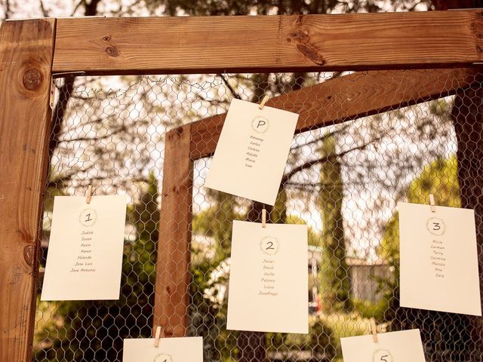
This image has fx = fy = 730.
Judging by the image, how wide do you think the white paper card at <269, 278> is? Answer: Probably around 17 centimetres.
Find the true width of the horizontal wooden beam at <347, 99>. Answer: About 11 centimetres.
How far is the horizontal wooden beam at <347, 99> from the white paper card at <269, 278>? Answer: Just about 61 centimetres.
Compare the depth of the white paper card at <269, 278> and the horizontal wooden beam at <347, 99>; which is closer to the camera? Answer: The white paper card sits closer.
